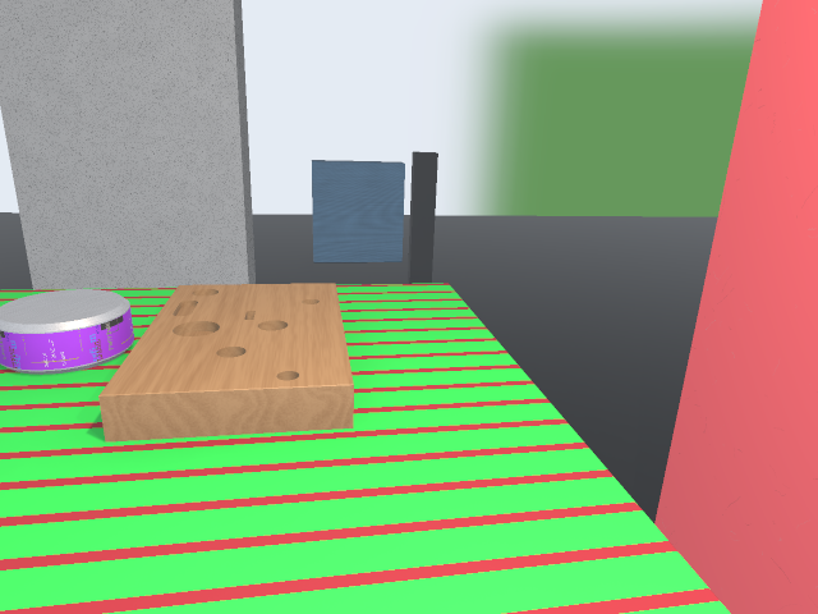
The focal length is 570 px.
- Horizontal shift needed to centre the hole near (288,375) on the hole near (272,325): 8 cm
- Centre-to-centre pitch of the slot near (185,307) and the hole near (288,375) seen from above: 15 cm
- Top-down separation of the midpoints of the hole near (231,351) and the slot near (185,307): 10 cm
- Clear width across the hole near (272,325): 2 cm
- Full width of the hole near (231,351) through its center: 2 cm
